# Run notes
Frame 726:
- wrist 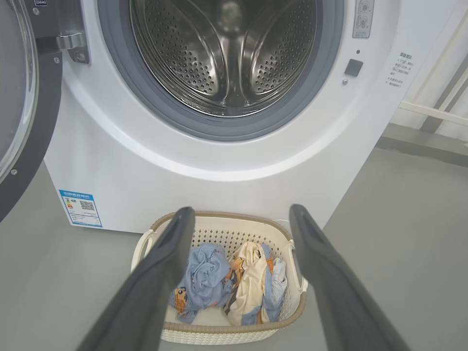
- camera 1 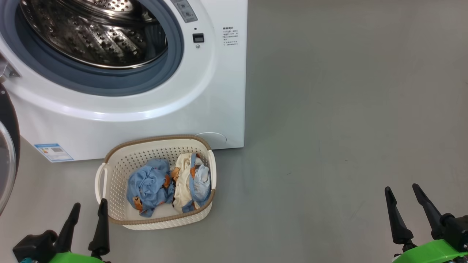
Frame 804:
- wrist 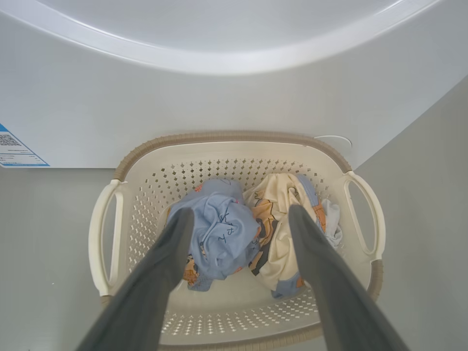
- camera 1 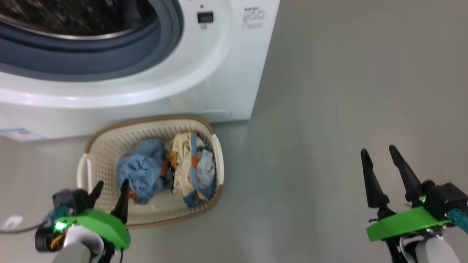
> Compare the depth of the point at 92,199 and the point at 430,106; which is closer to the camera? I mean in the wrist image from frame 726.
Pretty sure it's the point at 92,199.
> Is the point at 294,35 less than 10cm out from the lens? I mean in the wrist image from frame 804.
nope
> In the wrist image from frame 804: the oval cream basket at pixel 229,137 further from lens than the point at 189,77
yep
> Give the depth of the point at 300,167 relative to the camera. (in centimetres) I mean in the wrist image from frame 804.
Approximately 34.5cm.
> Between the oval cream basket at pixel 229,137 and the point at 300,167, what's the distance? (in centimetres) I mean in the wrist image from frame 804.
It's about 11.6cm.
